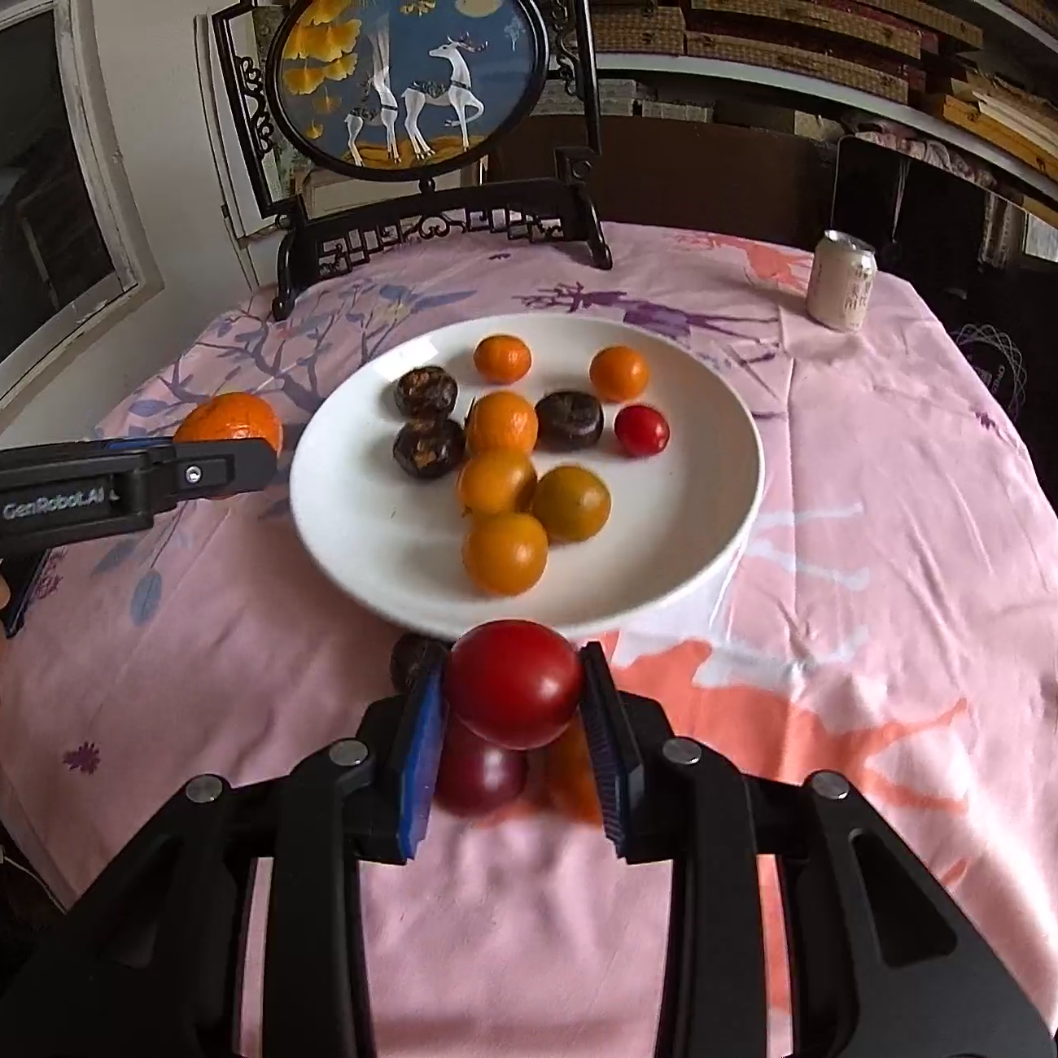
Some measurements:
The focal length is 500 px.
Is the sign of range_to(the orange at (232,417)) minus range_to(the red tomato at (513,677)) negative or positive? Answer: positive
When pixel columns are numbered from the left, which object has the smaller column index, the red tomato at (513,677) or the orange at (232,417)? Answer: the orange
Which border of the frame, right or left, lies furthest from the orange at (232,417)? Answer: right
